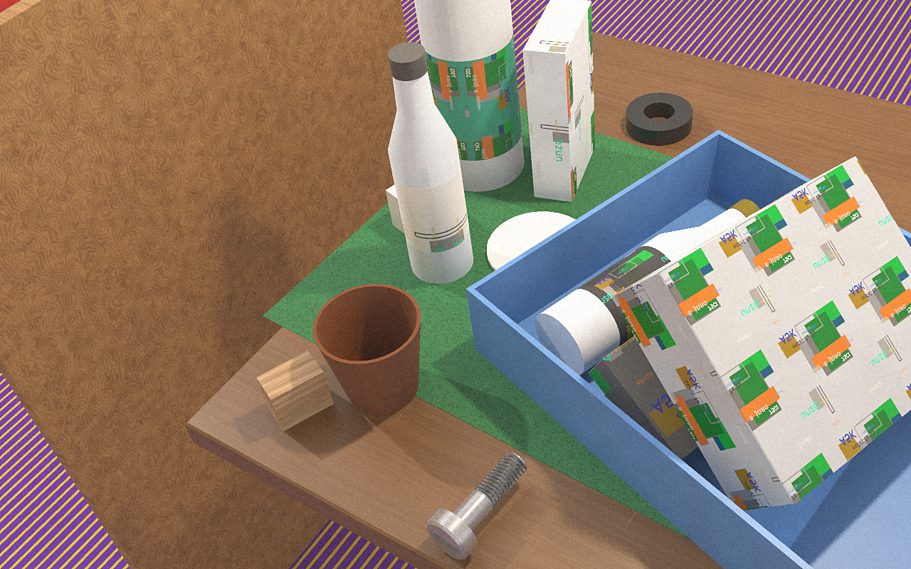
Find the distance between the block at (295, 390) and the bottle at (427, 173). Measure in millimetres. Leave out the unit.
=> 212
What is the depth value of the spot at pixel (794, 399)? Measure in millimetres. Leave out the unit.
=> 678
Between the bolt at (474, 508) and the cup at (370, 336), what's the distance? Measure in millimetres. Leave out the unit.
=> 197
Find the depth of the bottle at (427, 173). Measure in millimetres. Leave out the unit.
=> 857
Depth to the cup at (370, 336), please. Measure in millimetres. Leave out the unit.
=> 869
